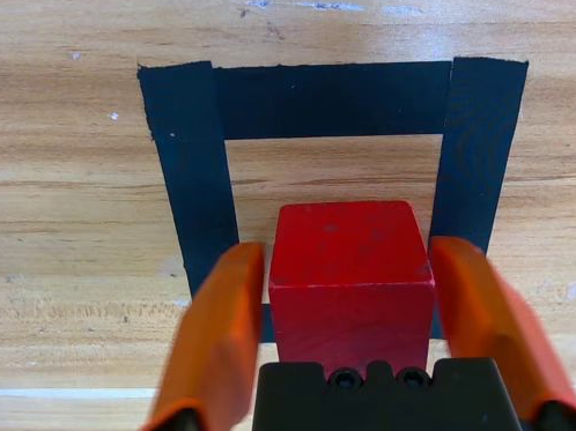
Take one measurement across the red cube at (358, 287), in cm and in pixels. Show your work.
True size ≈ 3.8 cm
Edge pixels: (270, 291), (433, 285)
Size in the image = √((433 − 270)² + (291 − 285)²) = 163 px
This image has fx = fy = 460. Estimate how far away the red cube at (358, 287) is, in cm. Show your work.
Distance from the camera = focal length × true size / size in the image = 460 × 3.8 / 163 = 10.7 cm
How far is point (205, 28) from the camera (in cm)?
11.4
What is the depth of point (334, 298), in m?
0.11
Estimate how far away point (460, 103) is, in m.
0.12
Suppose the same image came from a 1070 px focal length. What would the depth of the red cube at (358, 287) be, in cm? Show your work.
Distance from the camera = focal length × true size / size in the image = 1070 × 3.8 / 163 = 24.9 cm
